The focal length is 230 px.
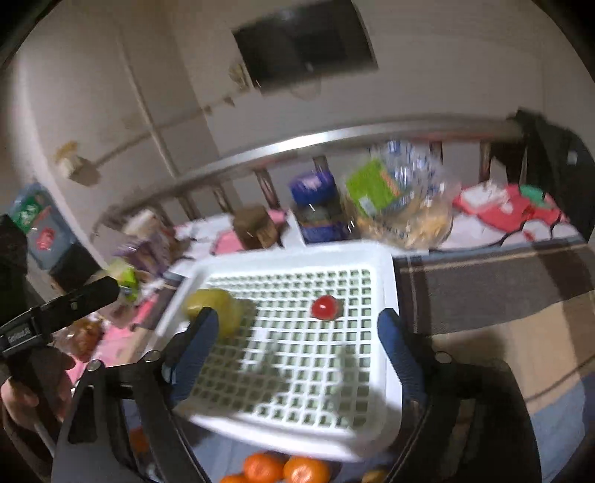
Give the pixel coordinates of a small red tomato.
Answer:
[324,307]

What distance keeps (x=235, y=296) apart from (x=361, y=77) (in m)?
1.406

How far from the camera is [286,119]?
135.3 centimetres

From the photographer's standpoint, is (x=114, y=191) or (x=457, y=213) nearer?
(x=457, y=213)

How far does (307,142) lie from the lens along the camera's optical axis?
1.459 ft

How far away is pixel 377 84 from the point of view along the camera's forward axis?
3.463 ft

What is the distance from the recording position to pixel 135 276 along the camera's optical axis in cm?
42.9

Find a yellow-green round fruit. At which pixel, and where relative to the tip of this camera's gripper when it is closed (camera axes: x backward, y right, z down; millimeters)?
(230, 311), offset (-126, -78, 39)

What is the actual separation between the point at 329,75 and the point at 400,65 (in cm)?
45.4

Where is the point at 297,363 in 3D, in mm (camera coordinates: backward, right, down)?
(-221, 2, 122)

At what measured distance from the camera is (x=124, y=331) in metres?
0.348

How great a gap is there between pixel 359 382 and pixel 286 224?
0.341 meters

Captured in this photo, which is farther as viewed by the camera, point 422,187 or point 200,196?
point 200,196

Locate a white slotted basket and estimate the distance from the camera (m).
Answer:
(387,268), 0.256 m

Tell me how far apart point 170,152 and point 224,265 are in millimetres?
1191

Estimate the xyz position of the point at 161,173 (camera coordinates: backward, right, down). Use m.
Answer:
(-1.108, -0.772, -0.431)

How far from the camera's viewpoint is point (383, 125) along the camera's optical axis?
0.387 m

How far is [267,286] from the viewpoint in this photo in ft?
1.068

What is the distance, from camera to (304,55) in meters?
0.977

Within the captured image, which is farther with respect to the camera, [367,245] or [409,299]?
[367,245]
